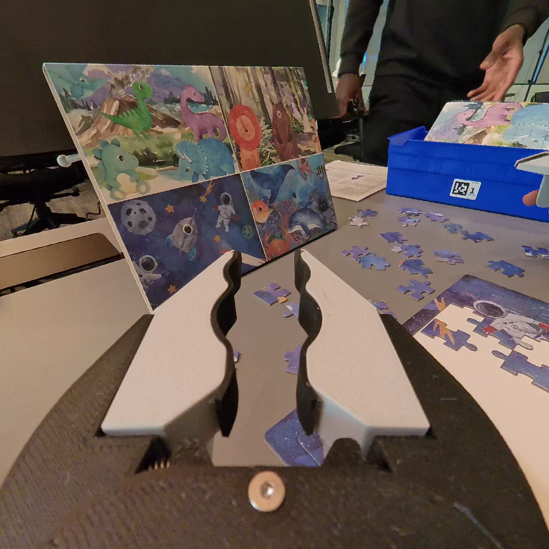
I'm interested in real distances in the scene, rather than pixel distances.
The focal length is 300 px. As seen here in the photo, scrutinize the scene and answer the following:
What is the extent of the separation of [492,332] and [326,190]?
27.8 centimetres

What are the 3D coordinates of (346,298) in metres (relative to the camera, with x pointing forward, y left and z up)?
(0.102, -0.024, -0.008)

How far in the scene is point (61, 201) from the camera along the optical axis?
9.233 ft

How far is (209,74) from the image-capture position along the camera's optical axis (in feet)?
1.07

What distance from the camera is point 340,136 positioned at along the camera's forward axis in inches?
106.28

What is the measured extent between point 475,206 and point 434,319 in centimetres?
34.8

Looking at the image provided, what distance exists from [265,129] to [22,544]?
0.40m

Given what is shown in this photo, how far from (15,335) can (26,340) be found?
17 mm

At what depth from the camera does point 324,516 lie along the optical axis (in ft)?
0.15

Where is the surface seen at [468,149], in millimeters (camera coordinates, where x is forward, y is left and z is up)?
(496, -309, 198)

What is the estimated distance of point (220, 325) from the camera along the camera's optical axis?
94 mm

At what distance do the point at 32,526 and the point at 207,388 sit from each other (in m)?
0.04

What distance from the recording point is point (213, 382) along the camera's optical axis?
7.2 cm

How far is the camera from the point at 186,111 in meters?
0.31

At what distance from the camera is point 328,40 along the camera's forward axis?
492.3cm

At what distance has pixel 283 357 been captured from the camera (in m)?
0.25

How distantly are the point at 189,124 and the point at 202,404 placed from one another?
0.31 metres

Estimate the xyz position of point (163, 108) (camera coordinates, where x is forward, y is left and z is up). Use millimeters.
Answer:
(296, 107, 159)
